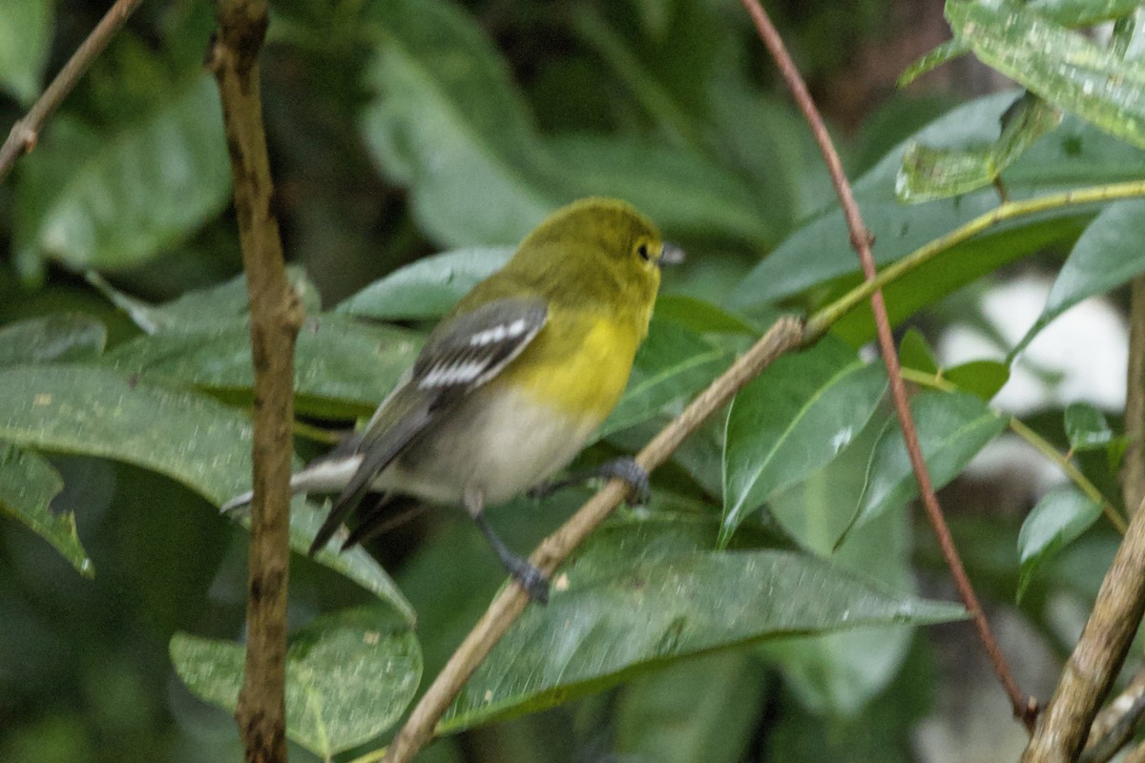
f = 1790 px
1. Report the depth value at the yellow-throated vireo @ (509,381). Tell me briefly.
The range from the camera to the yellow-throated vireo @ (509,381) is 473 millimetres.
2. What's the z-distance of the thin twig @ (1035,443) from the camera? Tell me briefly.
The z-distance from the camera to the thin twig @ (1035,443) is 396 millimetres.
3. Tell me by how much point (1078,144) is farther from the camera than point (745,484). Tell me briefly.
The extra depth of point (1078,144) over point (745,484) is 60 millimetres.
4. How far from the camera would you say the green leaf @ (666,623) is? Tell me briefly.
The green leaf @ (666,623) sits 356 millimetres from the camera.
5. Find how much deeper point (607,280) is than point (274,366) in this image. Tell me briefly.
Point (607,280) sits deeper in the scene than point (274,366), by 201 millimetres.
